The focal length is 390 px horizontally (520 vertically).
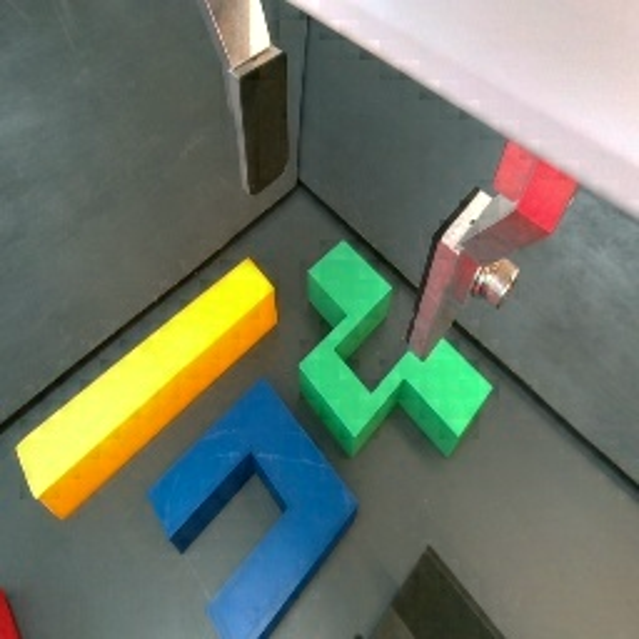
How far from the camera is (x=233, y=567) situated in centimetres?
26.4

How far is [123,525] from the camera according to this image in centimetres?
27.6

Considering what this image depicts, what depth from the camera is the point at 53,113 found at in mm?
311

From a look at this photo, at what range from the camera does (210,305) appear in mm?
319

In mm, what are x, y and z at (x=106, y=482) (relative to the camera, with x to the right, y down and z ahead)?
(-154, 90, 289)

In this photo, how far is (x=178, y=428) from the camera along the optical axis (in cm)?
31.0

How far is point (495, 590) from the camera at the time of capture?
259 millimetres

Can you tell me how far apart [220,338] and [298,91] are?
0.241 m

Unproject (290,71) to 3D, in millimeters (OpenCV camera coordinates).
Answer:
(-23, -205, 423)

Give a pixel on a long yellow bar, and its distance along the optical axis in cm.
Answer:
[151,375], 28.8 cm

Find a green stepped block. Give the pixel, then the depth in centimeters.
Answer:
(348, 403), 28.7 centimeters

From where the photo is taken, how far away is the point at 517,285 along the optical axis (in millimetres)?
325

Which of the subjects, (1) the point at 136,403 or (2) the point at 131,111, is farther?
(2) the point at 131,111

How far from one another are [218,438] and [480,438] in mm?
202

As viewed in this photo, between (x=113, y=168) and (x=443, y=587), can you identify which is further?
(x=113, y=168)

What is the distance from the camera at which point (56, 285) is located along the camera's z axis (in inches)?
12.54

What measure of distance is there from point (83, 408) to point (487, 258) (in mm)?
277

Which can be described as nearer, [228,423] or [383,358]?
[228,423]

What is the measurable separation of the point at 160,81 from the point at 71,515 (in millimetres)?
281
